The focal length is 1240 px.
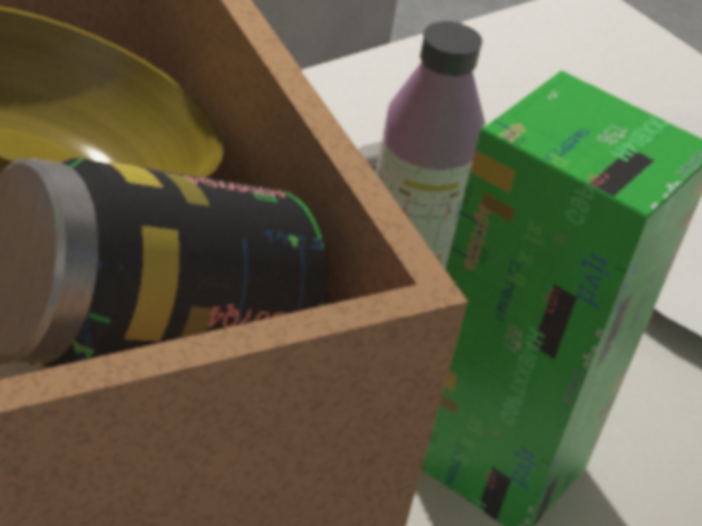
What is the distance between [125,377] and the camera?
35.1 centimetres

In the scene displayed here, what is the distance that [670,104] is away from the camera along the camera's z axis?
869 mm

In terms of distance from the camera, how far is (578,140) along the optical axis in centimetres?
49.5

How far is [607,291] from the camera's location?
1.617 ft

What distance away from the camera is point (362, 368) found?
39.3cm

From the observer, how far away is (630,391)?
2.244ft

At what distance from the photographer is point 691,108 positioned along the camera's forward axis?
0.870 m

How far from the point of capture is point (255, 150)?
0.509 meters

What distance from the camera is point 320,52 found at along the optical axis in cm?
123.8
